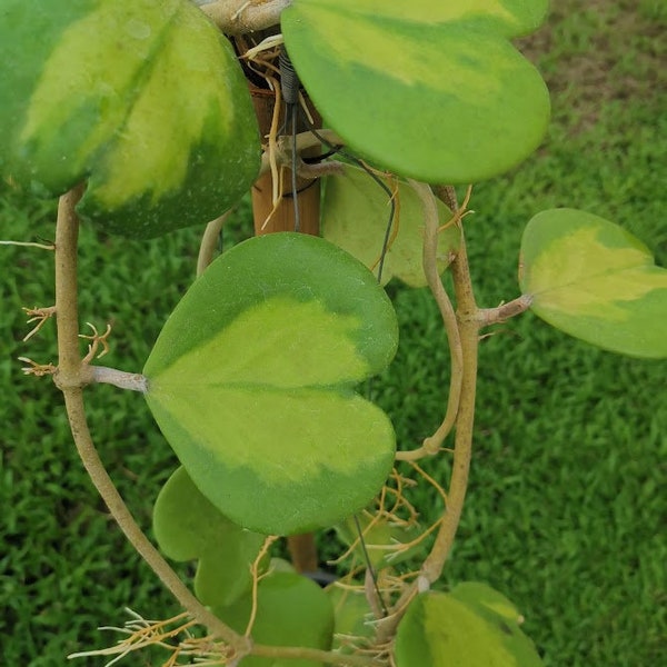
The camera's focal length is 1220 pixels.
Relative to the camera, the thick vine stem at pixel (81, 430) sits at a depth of 26.2 centimetres.
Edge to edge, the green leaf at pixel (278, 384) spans 6.1 centimetres.
